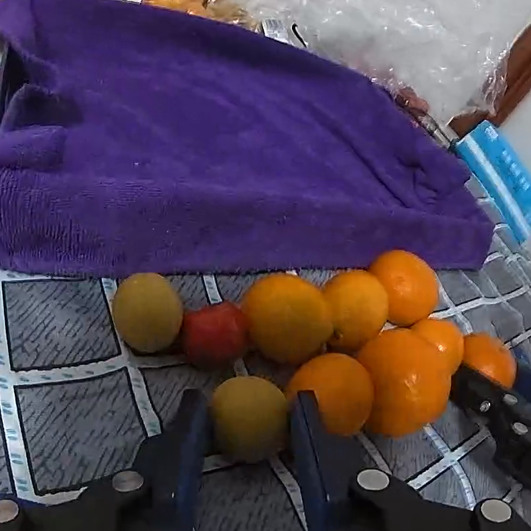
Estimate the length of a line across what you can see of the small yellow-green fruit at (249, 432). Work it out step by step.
Physical size ≈ 2.6 cm
Edges: (249, 375), (249, 463)
Apparent size = 463 − 375 = 88 px
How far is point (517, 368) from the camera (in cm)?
20.1
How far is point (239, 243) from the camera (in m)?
0.16
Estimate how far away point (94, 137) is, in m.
0.17
